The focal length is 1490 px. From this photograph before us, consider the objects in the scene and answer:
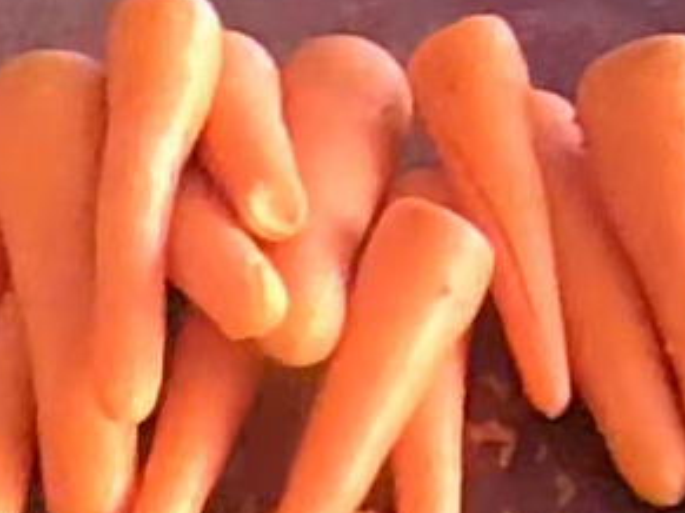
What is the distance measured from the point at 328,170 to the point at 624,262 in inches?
5.07

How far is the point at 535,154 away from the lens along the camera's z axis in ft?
2.071

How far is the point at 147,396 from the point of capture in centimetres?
52.8

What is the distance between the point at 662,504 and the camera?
57.1cm

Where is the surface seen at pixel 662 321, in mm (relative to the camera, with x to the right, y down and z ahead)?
(128, 26, 592)

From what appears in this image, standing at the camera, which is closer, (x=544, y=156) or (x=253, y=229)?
(x=253, y=229)

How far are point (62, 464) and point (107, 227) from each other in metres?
0.089

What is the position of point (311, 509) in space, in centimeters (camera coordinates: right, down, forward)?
(-1.1, 9.3, 54.7)

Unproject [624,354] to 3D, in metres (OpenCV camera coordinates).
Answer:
(0.112, 0.039, 0.590)

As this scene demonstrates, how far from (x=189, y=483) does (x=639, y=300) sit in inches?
7.66

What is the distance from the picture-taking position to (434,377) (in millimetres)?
566

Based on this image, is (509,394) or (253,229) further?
(509,394)

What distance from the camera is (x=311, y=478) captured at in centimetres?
55.0

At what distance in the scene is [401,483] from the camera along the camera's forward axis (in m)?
0.562

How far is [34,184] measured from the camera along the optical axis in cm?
58.0

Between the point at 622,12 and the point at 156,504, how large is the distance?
1.391 ft

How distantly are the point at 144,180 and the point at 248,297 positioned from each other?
0.245 feet

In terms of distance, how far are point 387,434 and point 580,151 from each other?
0.528ft

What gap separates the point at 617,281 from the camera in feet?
1.979

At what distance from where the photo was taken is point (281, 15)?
798 millimetres
